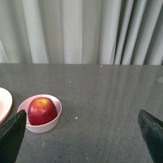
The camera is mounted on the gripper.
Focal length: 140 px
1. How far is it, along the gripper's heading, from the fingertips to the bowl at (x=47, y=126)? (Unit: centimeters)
17.2 cm.
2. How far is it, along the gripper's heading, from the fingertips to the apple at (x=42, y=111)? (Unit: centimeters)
18.3 cm.
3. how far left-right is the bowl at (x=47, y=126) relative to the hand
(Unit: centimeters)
7.0 cm to the left.
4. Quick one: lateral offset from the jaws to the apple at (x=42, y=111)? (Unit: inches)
3.2 in to the left.
